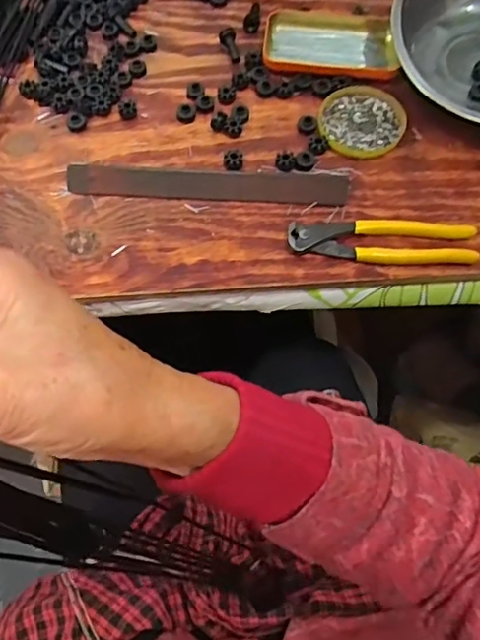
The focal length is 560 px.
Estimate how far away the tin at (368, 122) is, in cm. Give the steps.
Opposite edges: (317, 122), (407, 122)
Actual span ≈ 9.0 cm
Apparent span = 407 - 317 = 90 px
Distance from the camera = focal length × actual span / apparent span = 560 × 9.0 / 90 = 56.0 cm
